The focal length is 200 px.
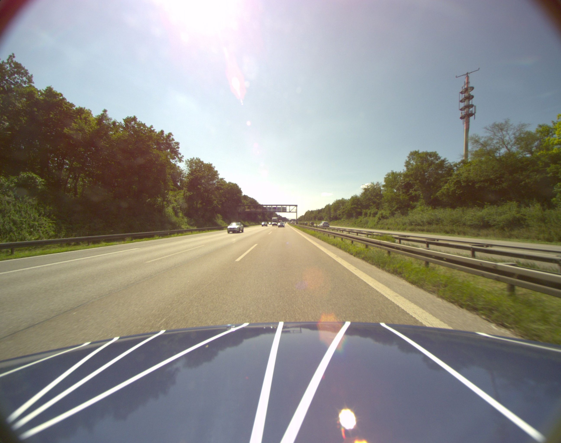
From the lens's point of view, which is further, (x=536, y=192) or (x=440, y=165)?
(x=440, y=165)

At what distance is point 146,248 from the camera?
14043mm

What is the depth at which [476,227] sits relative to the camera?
26798mm

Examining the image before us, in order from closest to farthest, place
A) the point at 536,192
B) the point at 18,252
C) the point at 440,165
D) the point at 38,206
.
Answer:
the point at 18,252 → the point at 38,206 → the point at 536,192 → the point at 440,165

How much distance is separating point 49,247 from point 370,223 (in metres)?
62.7

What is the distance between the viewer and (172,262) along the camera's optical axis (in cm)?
862

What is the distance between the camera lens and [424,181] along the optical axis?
4353 centimetres

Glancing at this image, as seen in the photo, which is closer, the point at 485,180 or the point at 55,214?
the point at 55,214

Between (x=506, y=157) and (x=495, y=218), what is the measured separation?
8.47 metres

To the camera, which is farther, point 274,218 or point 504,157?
point 274,218

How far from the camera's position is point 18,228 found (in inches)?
540

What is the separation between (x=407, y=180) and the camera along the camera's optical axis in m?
48.8

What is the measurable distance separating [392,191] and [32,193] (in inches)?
2409

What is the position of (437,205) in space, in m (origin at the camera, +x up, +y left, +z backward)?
(3.72, -31.53, -39.90)

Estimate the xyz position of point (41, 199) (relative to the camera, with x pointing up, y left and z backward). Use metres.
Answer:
(2.12, 20.96, -17.18)

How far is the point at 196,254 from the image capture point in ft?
34.7

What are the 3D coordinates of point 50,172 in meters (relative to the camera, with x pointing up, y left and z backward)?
(7.08, 32.32, -27.51)

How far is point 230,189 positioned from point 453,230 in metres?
64.4

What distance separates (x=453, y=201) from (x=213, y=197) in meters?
58.0

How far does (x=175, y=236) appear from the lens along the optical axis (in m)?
24.5

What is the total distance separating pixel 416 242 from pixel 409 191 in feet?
191

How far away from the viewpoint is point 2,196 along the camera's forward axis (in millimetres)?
14697

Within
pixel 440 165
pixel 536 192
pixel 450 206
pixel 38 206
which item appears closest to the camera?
pixel 38 206
